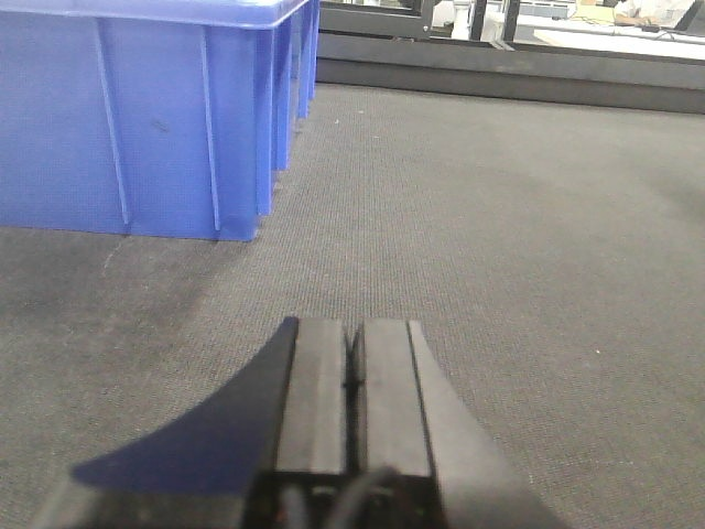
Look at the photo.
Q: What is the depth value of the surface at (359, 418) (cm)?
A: It's 8.3 centimeters away.
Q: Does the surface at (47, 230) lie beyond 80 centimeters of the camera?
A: No.
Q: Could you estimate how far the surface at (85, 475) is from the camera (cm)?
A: About 6.0 centimeters from the camera.
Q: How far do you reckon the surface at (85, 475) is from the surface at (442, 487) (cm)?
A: Roughly 4.1 centimeters.
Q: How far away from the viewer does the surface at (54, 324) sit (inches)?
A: 12.4 inches, roughly.
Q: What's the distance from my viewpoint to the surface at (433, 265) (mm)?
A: 413 millimeters.
